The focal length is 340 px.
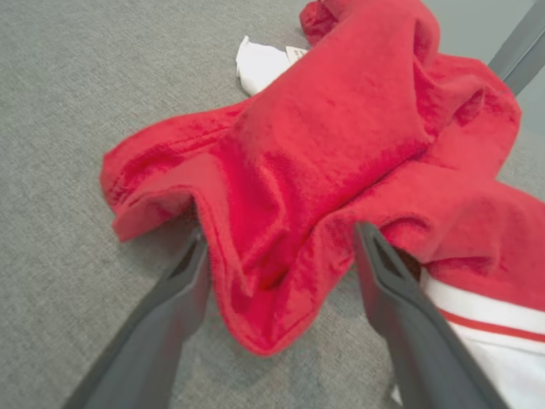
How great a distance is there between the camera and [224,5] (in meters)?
0.285

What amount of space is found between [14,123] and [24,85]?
3.0cm

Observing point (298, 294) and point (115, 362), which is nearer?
point (115, 362)

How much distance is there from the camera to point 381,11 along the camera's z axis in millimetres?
149

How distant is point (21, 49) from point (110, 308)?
0.577 feet

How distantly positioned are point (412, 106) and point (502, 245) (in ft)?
0.216

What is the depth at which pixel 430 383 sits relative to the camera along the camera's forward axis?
6.2cm

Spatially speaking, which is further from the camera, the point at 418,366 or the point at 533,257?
the point at 533,257

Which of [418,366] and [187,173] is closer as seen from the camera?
[418,366]

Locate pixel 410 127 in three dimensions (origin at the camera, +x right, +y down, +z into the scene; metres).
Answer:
(0.054, -0.030, 0.134)

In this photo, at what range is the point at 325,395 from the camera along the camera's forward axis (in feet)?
0.426

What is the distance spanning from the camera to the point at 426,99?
150mm

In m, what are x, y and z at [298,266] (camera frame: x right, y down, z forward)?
(0.009, 0.021, 0.116)

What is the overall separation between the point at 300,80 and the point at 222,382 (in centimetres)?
12.0

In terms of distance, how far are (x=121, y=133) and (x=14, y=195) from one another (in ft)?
0.187

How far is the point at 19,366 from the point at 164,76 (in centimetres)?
16.8

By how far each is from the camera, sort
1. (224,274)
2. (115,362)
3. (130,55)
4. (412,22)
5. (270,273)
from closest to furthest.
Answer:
(115,362), (224,274), (270,273), (412,22), (130,55)

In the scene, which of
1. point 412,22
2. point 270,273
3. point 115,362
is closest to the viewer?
point 115,362

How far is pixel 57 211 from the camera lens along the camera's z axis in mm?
150

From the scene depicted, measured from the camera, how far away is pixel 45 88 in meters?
0.188

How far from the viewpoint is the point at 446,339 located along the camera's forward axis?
67 mm

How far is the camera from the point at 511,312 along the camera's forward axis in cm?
13.8

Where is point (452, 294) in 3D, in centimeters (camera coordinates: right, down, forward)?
(7.3, 3.6, 13.8)
